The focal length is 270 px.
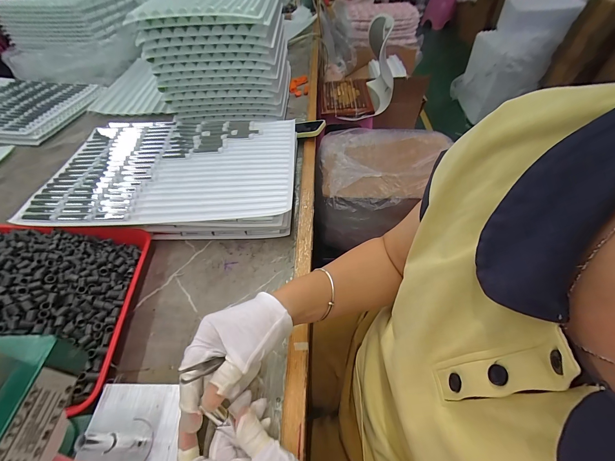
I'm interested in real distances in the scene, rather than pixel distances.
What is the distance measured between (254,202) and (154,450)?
0.360 meters

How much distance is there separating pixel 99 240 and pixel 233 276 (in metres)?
0.259

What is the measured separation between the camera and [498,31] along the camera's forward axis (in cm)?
173.5

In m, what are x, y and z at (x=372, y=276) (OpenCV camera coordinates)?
(0.083, 0.059, 0.343)

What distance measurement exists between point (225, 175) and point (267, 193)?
10.7cm

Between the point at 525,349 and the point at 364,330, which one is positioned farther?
the point at 364,330

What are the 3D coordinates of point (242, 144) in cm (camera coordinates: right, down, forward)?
(-14.8, -19.5, 61.5)

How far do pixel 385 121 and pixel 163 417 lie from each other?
1667 mm

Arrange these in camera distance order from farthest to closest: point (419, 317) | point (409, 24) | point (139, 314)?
1. point (409, 24)
2. point (139, 314)
3. point (419, 317)

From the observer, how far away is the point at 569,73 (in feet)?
4.940

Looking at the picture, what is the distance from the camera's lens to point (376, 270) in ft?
1.135

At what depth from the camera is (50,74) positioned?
991mm

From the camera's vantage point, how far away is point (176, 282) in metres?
0.480

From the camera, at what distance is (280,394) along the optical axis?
369 millimetres

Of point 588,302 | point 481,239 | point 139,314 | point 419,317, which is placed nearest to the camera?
point 588,302

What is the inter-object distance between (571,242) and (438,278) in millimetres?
91

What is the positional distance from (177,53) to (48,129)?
0.498 meters

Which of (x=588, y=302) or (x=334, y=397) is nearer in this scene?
(x=588, y=302)

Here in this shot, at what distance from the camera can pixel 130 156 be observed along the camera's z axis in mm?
587

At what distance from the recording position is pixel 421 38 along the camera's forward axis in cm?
199.5

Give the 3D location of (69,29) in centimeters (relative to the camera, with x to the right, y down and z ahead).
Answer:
(-80.7, -68.0, 91.6)

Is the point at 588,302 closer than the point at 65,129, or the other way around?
the point at 588,302

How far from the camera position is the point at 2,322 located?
0.360 meters
